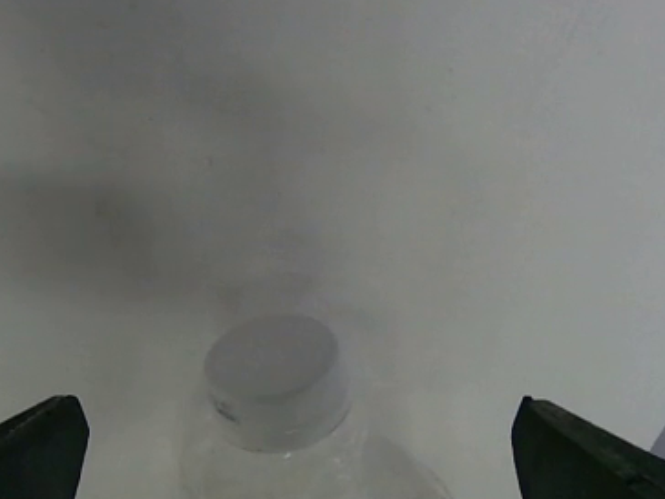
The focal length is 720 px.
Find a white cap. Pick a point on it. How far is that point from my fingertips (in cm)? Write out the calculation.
Where the fingertips would meet: at (293, 405), depth ~ 14.9 cm
White cap: at (276, 384), depth ~ 25.6 cm
Forward = object depth - fingertip depth = 25.6 - 14.9 = 10.7 cm
Right of the fingertips ~ -0.6 cm
Down from the fingertips ~ 0.8 cm
Distance = sqrt(forward**2 + right**2 + down**2) = sqrt(10.7**2 + (-0.6)**2 + 0.8**2) = 10.7 cm
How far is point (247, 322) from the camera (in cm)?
23.7
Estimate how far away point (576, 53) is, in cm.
24.3
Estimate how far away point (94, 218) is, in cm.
19.7
